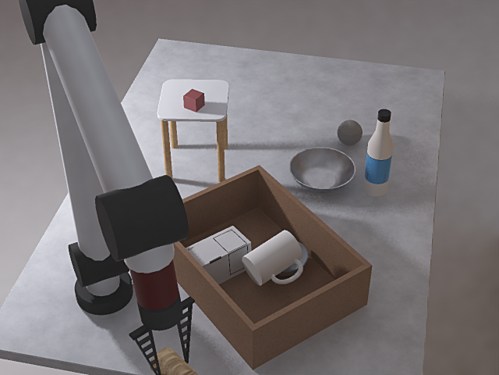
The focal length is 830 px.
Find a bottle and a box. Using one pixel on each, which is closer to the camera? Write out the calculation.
Bottle: at (379, 157), depth ≈ 197.3 cm
Box: at (222, 254), depth ≈ 178.6 cm
Compare the depths: 178.6 < 197.3
Answer: box
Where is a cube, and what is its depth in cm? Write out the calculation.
Position in the image: (193, 100)
Opposite edges: (183, 96), (204, 104)
Size in the image = sqrt((204 - 183)^2 + (104 - 96)^2) = 22 px
Actual size ≈ 5.4 cm
Depth = focal length * actual size / size in the image = 830 * 5.4 / 22 = 203.7 cm
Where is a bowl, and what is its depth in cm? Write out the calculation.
Position in the image: (322, 169)
Opposite edges: (289, 169), (355, 169)
Size in the image = 355 - 289 = 66 px
Actual size ≈ 16.4 cm
Depth = focal length * actual size / size in the image = 830 * 16.4 / 66 = 206.2 cm
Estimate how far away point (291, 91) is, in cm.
240.5
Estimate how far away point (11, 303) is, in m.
1.791
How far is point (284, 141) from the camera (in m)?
2.225
